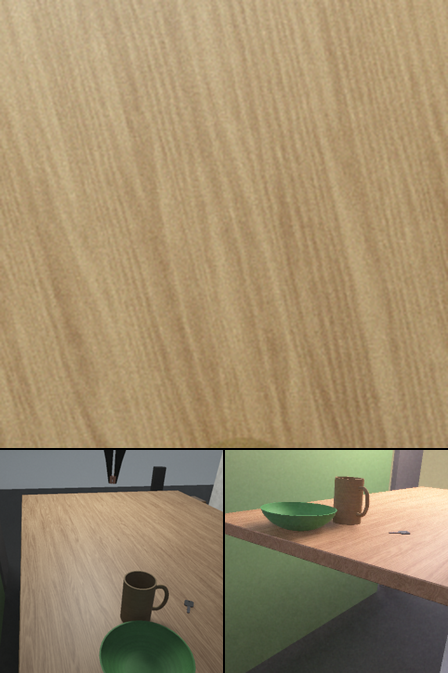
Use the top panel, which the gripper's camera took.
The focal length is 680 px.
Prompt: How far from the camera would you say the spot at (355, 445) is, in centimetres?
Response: 39.3 cm.

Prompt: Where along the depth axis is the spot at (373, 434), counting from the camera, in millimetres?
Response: 395 mm.

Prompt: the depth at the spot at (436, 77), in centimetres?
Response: 38.7 cm.

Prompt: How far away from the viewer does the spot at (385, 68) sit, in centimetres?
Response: 38.3 cm.

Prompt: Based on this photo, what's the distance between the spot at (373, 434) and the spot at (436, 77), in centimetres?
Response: 19.9 cm.

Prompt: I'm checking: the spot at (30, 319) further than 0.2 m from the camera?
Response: Yes.

